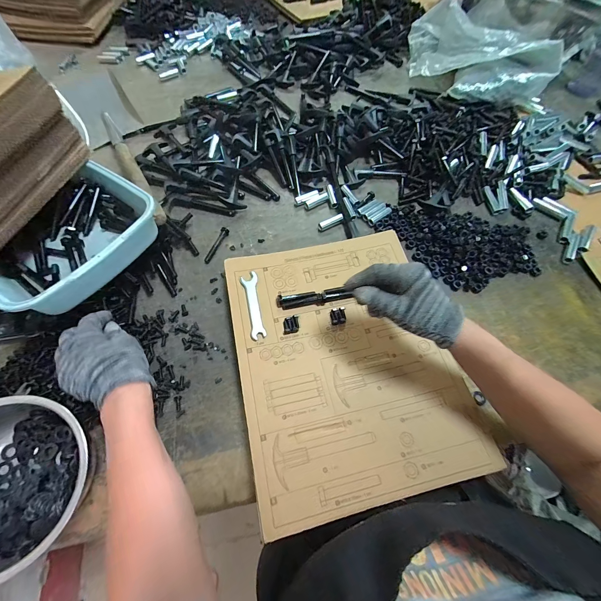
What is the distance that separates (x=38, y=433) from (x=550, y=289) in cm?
81.2

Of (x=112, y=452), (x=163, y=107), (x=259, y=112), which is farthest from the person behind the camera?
(x=163, y=107)

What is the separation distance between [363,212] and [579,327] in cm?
41.4

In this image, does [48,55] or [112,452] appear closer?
[112,452]

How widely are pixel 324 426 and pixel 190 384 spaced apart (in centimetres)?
20.2

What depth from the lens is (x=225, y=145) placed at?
0.627m

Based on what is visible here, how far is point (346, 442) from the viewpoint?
355mm

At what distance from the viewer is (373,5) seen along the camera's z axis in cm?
83.6

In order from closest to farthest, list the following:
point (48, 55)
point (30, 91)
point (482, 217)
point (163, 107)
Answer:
1. point (30, 91)
2. point (482, 217)
3. point (163, 107)
4. point (48, 55)

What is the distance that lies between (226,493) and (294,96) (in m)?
0.880

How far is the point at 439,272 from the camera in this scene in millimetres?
502

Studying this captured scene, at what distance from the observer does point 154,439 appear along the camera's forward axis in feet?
0.986

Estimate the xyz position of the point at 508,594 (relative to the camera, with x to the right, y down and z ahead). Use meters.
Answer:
(0.140, 0.198, 0.188)

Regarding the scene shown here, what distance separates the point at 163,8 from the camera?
0.865 meters

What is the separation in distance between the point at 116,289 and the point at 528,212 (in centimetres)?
77.9

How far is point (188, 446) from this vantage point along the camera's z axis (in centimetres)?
37.7

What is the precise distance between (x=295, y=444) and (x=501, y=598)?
0.713 feet

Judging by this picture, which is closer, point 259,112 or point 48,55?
point 259,112

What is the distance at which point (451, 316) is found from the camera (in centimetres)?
29.7

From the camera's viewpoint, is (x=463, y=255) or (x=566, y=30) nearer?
(x=463, y=255)

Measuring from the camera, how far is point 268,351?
403 mm

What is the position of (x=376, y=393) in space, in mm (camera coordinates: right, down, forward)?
(105, 129, 384)

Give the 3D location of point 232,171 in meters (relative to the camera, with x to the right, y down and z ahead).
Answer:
(-0.138, -0.261, 0.564)
